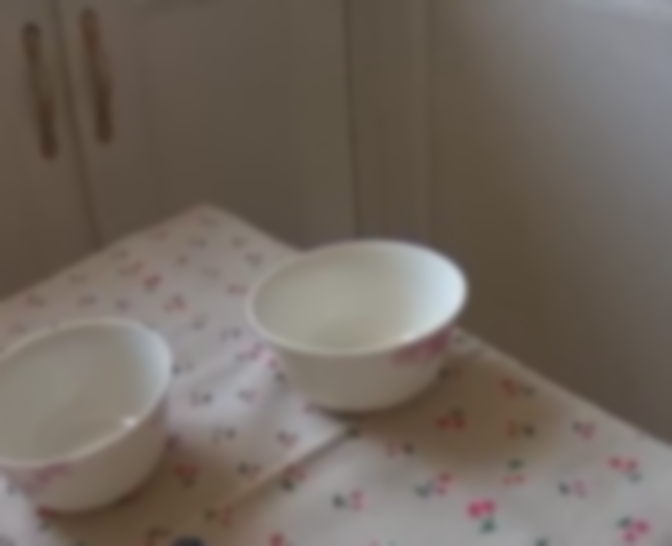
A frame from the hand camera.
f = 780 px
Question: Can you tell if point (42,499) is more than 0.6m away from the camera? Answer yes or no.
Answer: No

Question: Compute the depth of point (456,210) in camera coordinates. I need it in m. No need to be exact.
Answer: Point (456,210) has a depth from the camera of 0.96m.

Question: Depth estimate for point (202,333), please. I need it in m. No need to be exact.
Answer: The z-distance from the camera to point (202,333) is 0.48m.

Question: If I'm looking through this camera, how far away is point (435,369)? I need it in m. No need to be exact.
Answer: From the viewpoint of this photo, point (435,369) is 0.39m away.

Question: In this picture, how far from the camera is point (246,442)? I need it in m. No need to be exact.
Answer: Relative to the camera, point (246,442) sits at a depth of 0.38m.

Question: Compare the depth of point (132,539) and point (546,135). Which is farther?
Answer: Comparing point (546,135) and point (132,539), the more distant object is point (546,135).

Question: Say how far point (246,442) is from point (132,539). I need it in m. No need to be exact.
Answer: The Euclidean distance from point (246,442) to point (132,539) measures 0.08m.

